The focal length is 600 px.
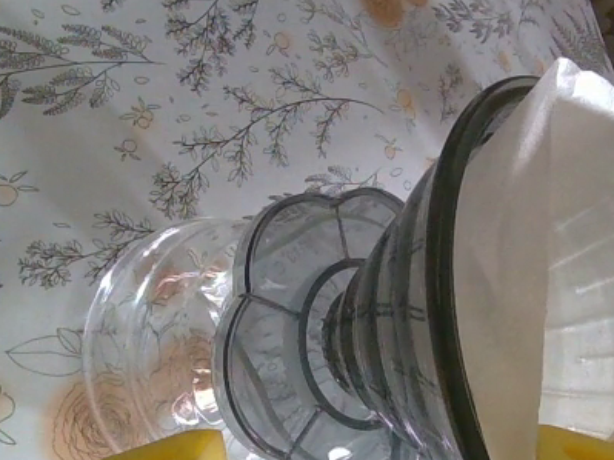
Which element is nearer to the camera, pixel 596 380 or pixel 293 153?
pixel 596 380

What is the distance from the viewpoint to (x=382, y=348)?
0.380 ft

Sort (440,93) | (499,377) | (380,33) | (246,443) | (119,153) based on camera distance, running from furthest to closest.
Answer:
(440,93)
(380,33)
(119,153)
(246,443)
(499,377)

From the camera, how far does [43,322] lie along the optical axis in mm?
219

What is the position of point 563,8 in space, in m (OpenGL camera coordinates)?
(0.247, 0.213, -0.555)

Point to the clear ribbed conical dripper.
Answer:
(337, 326)

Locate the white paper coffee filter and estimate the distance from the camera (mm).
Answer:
(599, 234), 154 mm

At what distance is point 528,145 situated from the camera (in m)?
0.094

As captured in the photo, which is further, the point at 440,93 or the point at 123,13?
the point at 440,93

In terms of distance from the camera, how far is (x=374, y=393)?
0.421 ft

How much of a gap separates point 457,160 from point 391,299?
0.092 feet

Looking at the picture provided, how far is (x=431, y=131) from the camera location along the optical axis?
0.385 meters

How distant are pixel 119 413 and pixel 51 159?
0.098 meters

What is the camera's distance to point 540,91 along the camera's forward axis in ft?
0.341

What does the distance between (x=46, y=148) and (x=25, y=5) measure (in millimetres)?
57

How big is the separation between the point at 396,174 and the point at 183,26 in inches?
5.71

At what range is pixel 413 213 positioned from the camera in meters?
0.108

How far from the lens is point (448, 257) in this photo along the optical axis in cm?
9.1

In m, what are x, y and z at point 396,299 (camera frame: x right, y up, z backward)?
(0.016, -0.012, -0.106)
